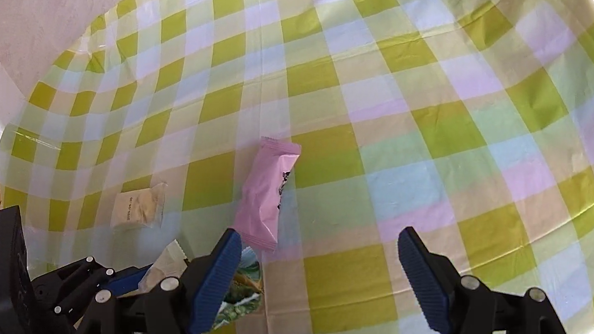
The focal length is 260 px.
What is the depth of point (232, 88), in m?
0.297
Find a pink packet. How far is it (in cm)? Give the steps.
Position in the image: (267, 196)
Edges: (251, 246), (278, 139)
Size in the image = √((278 − 251)² + (246 − 139)²) = 110 px
True size ≈ 8.3 cm
Depth = focal length × true size ÷ size in the image = 260 × 8.3 ÷ 110 = 19.6 cm
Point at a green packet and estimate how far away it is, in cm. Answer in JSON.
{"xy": [239, 300], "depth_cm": 13.8}
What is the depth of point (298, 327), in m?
0.147
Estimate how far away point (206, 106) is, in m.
0.291
